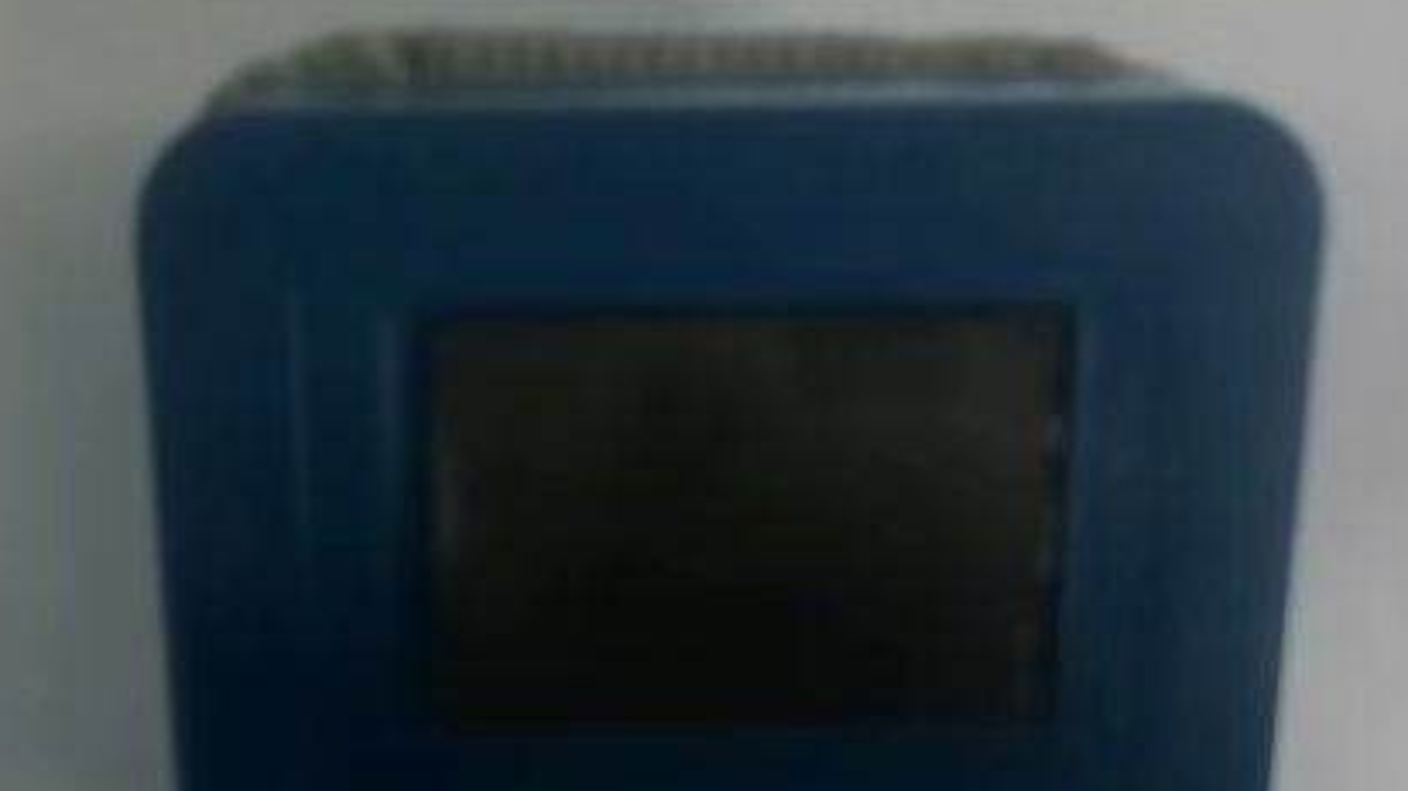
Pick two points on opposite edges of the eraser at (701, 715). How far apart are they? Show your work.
Actual span ≈ 5.0 cm
Edges: (176, 715), (1276, 715)
Span in the image = 1276 - 176 = 1100 px
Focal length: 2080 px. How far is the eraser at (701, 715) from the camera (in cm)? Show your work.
Depth = focal length · actual span / span in the image = 2080 · 5.0 / 1100 = 9.5 cm
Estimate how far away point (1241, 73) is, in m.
0.128
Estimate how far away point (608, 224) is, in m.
0.088
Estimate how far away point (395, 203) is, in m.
0.088
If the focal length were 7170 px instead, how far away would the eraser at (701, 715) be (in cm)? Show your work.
Depth = focal length · actual span / span in the image = 7170 · 5.0 / 1100 = 32.6 cm
